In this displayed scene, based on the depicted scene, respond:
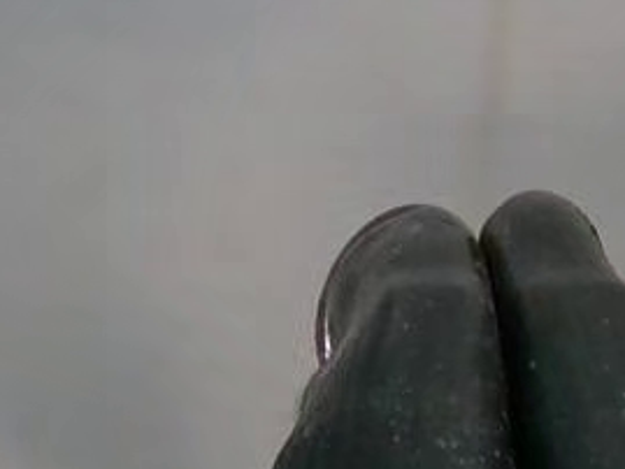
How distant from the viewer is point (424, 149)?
0.526 meters

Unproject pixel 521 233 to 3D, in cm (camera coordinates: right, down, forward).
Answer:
(1.9, 0.0, 8.5)

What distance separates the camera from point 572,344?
67 millimetres

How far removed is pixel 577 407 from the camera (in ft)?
0.205

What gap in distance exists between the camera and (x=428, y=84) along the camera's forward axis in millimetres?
506

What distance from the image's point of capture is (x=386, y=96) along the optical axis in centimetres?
50.8

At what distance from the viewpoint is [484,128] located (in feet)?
1.708

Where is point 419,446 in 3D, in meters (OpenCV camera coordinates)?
(0.007, 0.013, 0.059)

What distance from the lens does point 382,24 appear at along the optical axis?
48.7cm

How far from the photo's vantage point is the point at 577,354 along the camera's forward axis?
6.6cm

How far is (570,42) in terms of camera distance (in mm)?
496
